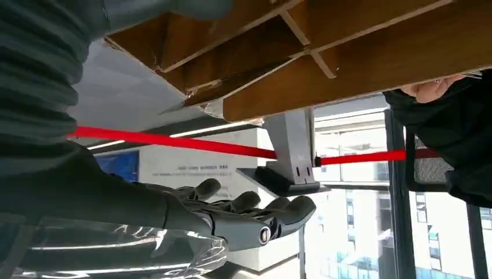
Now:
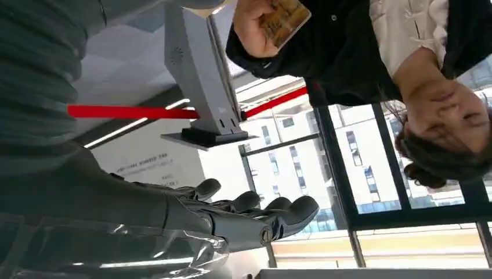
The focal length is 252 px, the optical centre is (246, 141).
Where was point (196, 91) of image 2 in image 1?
[280, 137]
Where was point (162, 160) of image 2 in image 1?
[222, 170]
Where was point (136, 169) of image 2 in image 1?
[196, 172]
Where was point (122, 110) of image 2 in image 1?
[212, 145]
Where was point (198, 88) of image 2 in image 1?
[283, 134]
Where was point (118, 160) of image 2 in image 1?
[182, 159]
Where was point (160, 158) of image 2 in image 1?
[220, 168]
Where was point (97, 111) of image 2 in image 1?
[192, 144]
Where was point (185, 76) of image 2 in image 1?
[273, 117]
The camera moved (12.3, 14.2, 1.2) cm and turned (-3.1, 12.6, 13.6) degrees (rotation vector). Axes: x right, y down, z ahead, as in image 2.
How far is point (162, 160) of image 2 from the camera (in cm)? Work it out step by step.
Match in image 1: (222, 170)
Lens distortion: small
With the camera's turn undone = (222, 170) rotated by (3.1, -12.6, -13.6) degrees = (171, 169)
Shift in x = 171 − 162 = 9 px, too small to triangulate
Estimated depth ≈ 351.7 cm
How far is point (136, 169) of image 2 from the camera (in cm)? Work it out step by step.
Match in image 1: (196, 172)
Lens distortion: small
With the camera's turn undone = (196, 172) rotated by (3.1, -12.6, -13.6) degrees = (144, 178)
Shift in y = 178 − 169 = 9 px, too small to triangulate
Estimated depth ≈ 381.6 cm
